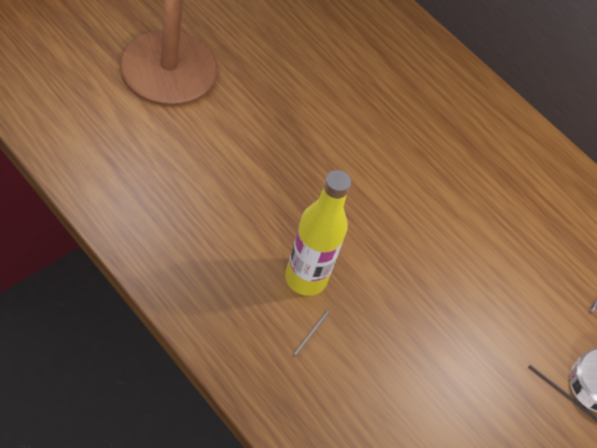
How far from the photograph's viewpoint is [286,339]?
1.287 meters

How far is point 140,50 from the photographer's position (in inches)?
59.23

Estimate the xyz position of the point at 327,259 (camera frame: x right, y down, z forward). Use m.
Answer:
(0.038, 0.045, 1.252)

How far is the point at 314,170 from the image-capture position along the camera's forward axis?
144.9 cm

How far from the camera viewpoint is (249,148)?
1.451m

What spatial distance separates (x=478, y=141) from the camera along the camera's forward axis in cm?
153.3

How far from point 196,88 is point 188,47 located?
8.5cm

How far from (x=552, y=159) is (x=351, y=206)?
355 millimetres

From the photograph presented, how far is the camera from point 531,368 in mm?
1318

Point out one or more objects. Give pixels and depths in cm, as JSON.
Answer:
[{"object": "bottle", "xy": [319, 237], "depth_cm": 121.1}]

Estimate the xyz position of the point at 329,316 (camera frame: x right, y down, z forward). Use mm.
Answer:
(43, 127, 1316)

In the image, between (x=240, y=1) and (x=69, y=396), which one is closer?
(x=240, y=1)

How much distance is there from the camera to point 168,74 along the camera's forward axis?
148.8cm

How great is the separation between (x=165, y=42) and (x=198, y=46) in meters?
0.096

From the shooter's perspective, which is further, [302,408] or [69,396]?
[69,396]

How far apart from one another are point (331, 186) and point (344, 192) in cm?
1.9

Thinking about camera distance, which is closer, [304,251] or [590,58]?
[304,251]

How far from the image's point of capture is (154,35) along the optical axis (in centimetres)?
152.6
